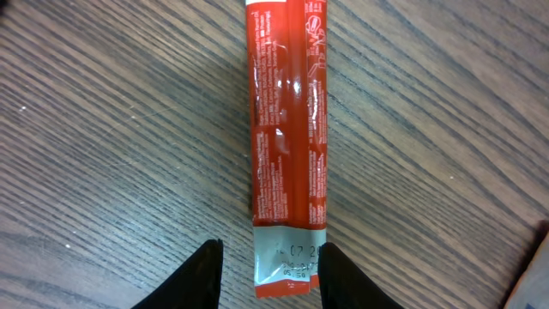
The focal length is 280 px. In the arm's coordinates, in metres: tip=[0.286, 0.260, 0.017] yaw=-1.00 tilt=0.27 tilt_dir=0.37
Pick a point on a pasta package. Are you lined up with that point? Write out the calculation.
Pasta package: pixel (285, 21)
Where the gripper would land: (269, 236)
Error right in the image ≈ 0.005 m
Error up in the image ≈ 0.080 m
Image right, in the arm's axes = (cos(yaw), sin(yaw)) = (cos(-1.00), sin(-1.00)) = (0.540, -0.841)
Image up, in the arm's axes = (-sin(yaw), cos(yaw)) = (0.841, 0.540)
Move = error right · image right + error up · image up = 0.005 · (0.540, -0.841) + 0.080 · (0.841, 0.540) = (0.070, 0.039) m
Target = tip + move = (0.286, 0.260) + (0.070, 0.039) = (0.356, 0.299) m
Distance to move = √(0.070² + 0.039²) = 0.080 m
Lined up (within 0.02 m)? 0.080 ≥ 0.02, so no
